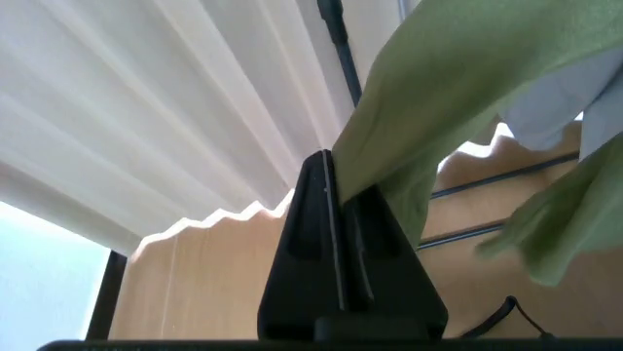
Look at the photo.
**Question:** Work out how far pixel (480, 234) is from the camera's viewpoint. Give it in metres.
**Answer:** Looks like 0.999 metres.

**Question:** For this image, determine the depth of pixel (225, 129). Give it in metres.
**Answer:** About 0.992 metres from the camera.

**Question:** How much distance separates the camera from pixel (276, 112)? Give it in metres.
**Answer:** It's roughly 0.930 metres from the lens.

